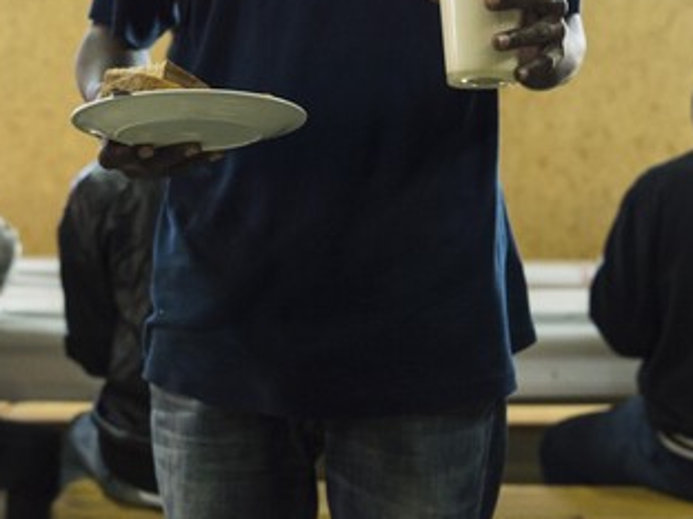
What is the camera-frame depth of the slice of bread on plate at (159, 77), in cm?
112.7
